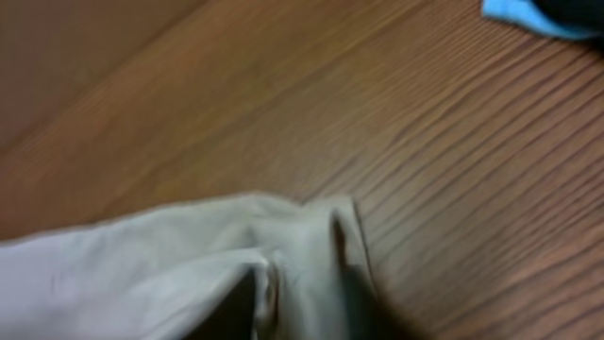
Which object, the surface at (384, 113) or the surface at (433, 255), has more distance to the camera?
surface at (384, 113)
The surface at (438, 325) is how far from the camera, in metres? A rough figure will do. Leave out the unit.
0.18
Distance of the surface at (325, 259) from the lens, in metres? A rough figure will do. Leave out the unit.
0.21
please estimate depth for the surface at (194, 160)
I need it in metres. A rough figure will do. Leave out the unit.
0.28
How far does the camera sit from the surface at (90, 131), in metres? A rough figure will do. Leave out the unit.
0.33
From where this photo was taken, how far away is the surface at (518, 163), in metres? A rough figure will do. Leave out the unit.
0.20
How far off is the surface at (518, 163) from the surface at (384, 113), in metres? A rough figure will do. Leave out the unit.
0.10
